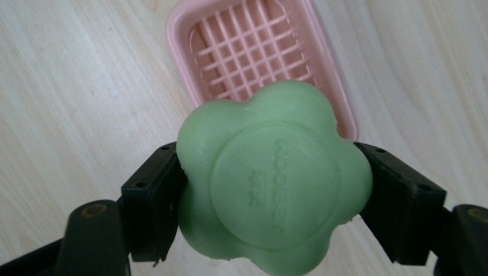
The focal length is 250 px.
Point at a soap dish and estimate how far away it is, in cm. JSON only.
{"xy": [259, 52], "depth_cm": 16.0}
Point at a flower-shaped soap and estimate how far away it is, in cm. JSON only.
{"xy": [274, 177], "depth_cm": 6.8}
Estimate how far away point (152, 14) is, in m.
0.170
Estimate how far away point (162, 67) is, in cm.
17.4
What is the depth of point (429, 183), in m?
0.067
